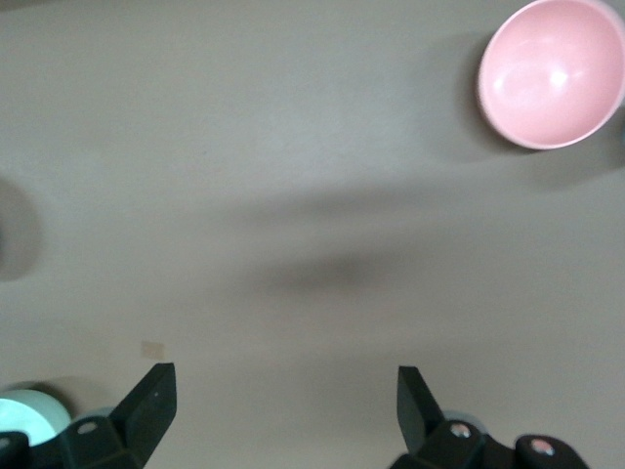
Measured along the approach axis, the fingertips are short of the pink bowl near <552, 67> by 0.244m.
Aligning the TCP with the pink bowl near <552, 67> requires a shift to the right.
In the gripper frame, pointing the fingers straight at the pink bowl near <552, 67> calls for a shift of 0.257m right and 0.205m up.
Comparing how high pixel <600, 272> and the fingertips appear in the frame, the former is higher.
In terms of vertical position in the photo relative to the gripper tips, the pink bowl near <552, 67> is further up.
